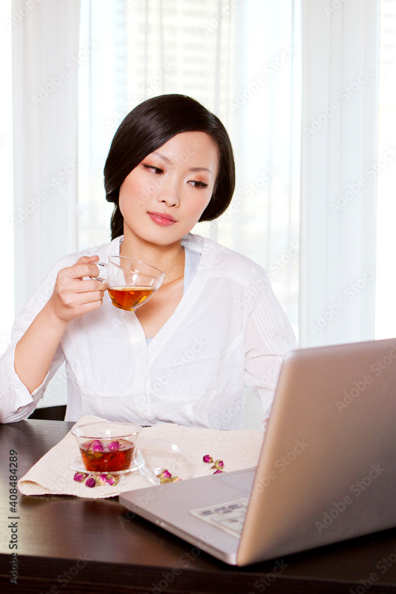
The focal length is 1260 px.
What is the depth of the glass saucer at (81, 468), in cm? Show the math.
Endpoints: (69, 464), (137, 470)
Actual size ≈ 9.3 cm
Size in pixels = √((137 - 69)² + (470 - 464)²) = 68 px
Distance = focal length · actual size / size in pixels = 1260 · 9.3 / 68 = 172.3 cm
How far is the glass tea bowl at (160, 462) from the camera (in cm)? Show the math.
Endpoints: (135, 462), (190, 462)
Actual size ≈ 7.6 cm
Size in pixels = 190 - 135 = 55 px
Distance = focal length · actual size / size in pixels = 1260 · 7.6 / 55 = 174.1 cm
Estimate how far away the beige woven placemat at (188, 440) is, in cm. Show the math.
Endpoints: (19, 478), (258, 461)
Actual size ≈ 34.3 cm
Size in pixels = √((258 - 19)² + (478 - 461)²) = 240 px
Distance = focal length · actual size / size in pixels = 1260 · 34.3 / 240 = 180.1 cm
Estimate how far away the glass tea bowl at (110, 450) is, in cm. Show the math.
Endpoints: (71, 430), (141, 430)
Actual size ≈ 9.5 cm
Size in pixels = 141 - 71 = 70 px
Distance = focal length · actual size / size in pixels = 1260 · 9.5 / 70 = 171.0 cm
